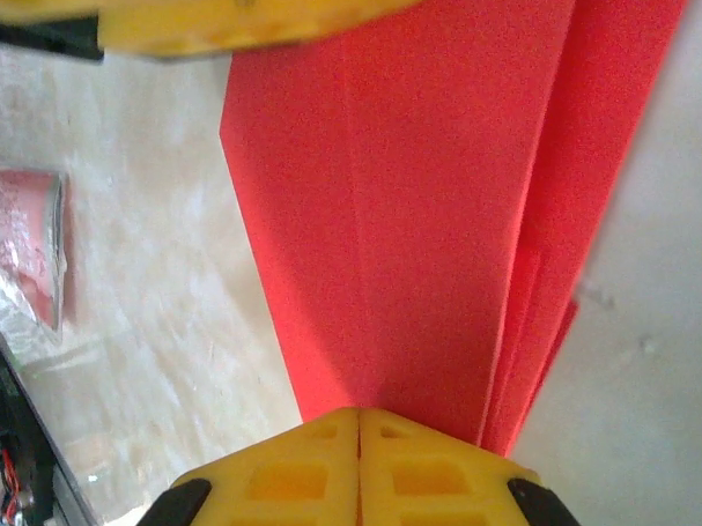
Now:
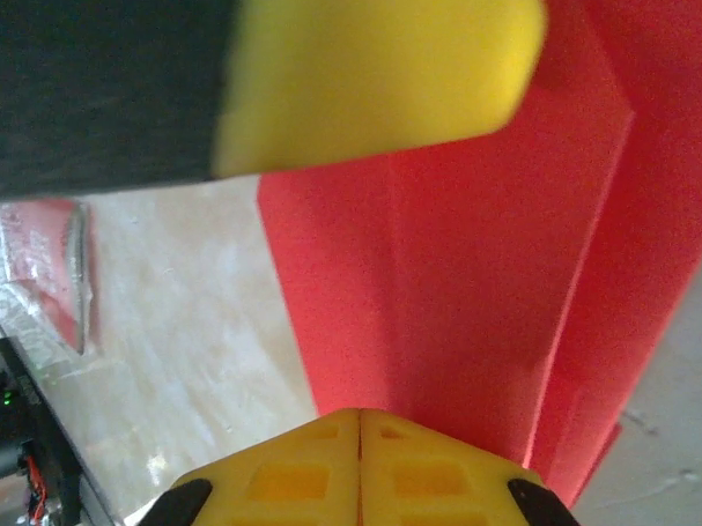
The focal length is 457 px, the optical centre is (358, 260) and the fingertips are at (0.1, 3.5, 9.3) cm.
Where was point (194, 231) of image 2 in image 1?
[164, 182]
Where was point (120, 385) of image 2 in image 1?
[93, 361]
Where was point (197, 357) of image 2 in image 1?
[165, 315]
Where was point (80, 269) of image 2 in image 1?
[56, 242]
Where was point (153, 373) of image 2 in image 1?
[123, 340]
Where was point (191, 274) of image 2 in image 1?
[160, 227]
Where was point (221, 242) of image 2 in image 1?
[189, 187]
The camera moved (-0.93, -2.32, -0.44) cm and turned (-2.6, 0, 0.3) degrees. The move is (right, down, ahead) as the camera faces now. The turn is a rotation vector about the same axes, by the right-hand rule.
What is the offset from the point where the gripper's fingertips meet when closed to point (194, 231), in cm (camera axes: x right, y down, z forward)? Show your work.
Same point in image 1: (164, 182)
Lens distortion: small
Without the rotation = (164, 182) rotated by (2.6, 0, -0.3) degrees = (162, 162)
Disparity in y = 162 − 231 = -69 px
Pixels from centre = 162 − 260 = -98 px
Depth = (focal length × move down − pixels from centre × move ahead) ÷ disparity = (457 × (-2.32) − (-98) × (-0.44)) ÷ (-69) = (-1060.24 − 43.12) ÷ (-69) = -1103.36 ÷ (-69) = 16.0 cm
Right of the camera = (x − centre x) × depth ÷ focal length = (194 − 358) × 16.0 ÷ 457 = -5.7 cm
Down from the camera = (y − centre y) × depth ÷ focal length = (231 − 260) × 16.0 ÷ 457 = -1.0 cm
Offset = (right, down, depth) − fingertips = (-5.7, -1.0, 16.0) − (0.1, 3.5, 9.3) = (-5.8, -4.5, 6.7) cm
Would closing now pinch that exact spot? no
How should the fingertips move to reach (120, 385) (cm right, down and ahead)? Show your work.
Same point in image 1: (93, 361)
Lens distortion: small
Without the rotation = (93, 361) rotated by (2.6, 0, -0.3) degrees = (96, 341)
Disparity in y = 341 − 385 = -44 px
Pixels from centre = 341 − 260 = 81 px
Depth = (focal length × move down − pixels from centre × move ahead) ÷ disparity = (457 × (-2.32) − 81 × (-0.44)) ÷ (-44) = (-1060.24 − (-35.64)) ÷ (-44) = -1024.6 ÷ (-44) = 23.3 cm
Right of the camera = (x − centre x) × depth ÷ focal length = (120 − 358) × 23.3 ÷ 457 = -12.1 cm
Down from the camera = (y − centre y) × depth ÷ focal length = (385 − 260) × 23.3 ÷ 457 = 6.4 cm
Offset = (right, down, depth) − fingertips = (-12.1, 6.4, 23.3) − (0.1, 3.5, 9.3) = (-12.2, 2.9, 14.0) cm
Would closing now pinch that exact spot? no
